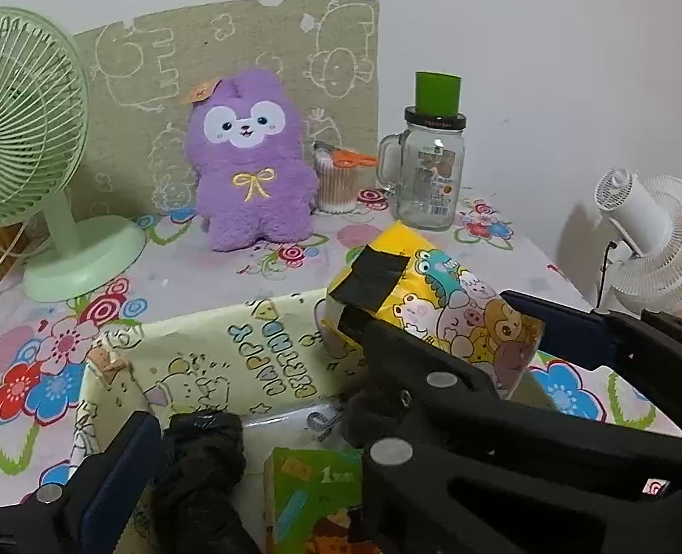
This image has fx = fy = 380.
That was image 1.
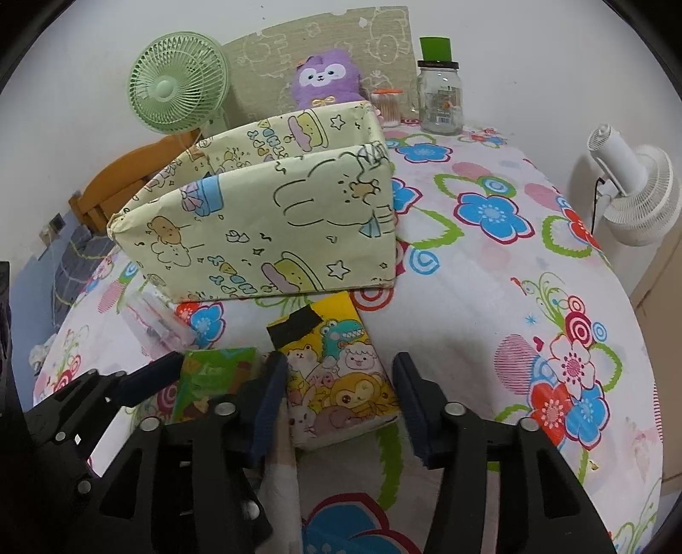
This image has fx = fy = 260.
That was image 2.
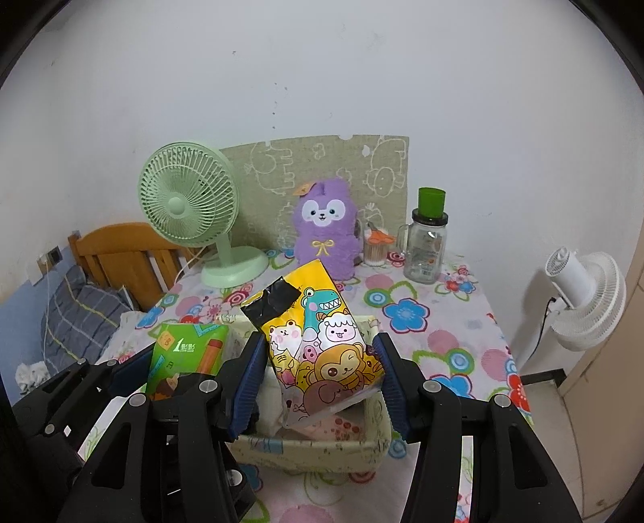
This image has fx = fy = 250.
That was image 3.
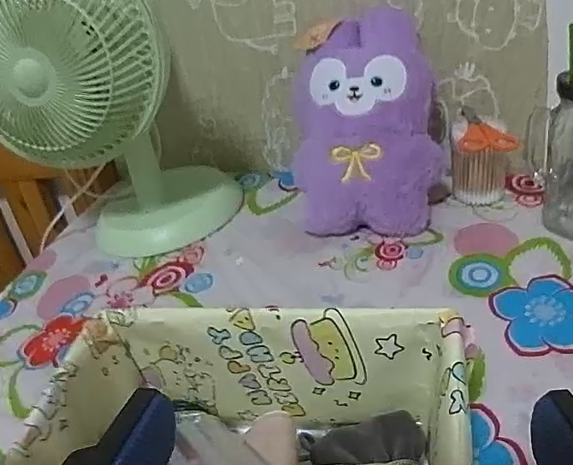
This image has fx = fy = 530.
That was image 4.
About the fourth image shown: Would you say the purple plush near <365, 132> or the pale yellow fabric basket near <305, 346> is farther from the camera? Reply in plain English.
Probably the purple plush.
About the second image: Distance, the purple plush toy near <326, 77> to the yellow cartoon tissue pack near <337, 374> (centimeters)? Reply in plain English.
Approximately 50.0 cm.
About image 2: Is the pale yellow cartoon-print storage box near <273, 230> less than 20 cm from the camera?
Yes.
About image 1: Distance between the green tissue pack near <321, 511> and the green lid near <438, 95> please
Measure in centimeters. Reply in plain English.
About 39.5 cm apart.
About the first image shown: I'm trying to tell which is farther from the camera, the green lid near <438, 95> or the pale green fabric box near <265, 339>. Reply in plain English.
The green lid, it's more distant.
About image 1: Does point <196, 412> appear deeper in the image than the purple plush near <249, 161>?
No.
